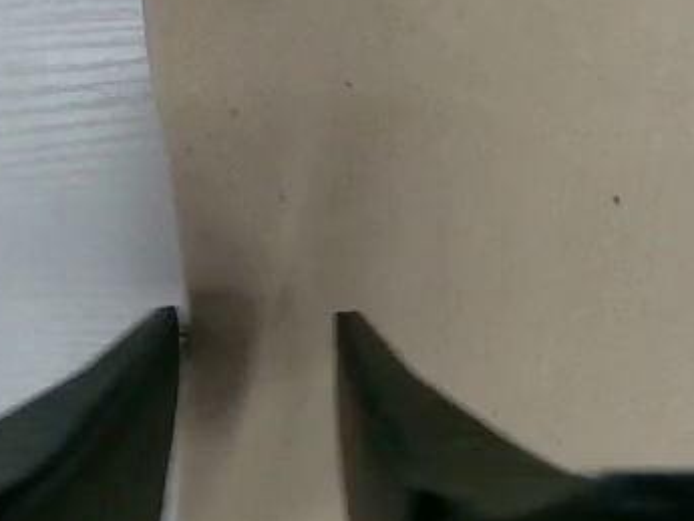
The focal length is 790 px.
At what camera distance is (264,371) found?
171 mm

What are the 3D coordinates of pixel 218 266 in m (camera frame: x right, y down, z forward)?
(-0.027, 0.001, 0.163)

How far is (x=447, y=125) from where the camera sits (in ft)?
0.530

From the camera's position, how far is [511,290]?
17.5 cm

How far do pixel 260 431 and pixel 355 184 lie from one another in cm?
5.8

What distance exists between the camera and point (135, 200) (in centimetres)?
17.6

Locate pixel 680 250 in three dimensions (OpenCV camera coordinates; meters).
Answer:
(0.073, -0.002, 0.180)

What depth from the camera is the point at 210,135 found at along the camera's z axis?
156 mm

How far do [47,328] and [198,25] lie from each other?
8.1cm

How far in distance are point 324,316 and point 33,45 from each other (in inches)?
3.37

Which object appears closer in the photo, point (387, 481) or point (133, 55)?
point (387, 481)

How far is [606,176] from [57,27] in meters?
0.122

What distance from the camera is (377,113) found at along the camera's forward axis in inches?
6.24

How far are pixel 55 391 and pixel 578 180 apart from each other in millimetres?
117

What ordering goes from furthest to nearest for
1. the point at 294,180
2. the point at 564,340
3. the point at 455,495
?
the point at 564,340
the point at 294,180
the point at 455,495

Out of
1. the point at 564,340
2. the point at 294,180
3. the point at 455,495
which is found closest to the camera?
the point at 455,495

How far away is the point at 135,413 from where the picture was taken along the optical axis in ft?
0.347

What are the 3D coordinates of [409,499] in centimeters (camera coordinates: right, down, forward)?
(0.5, 2.0, 6.6)

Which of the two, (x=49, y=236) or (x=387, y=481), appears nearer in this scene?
(x=387, y=481)

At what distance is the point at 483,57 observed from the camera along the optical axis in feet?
0.522

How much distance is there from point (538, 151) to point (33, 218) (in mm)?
112

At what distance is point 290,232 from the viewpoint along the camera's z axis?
16.3cm
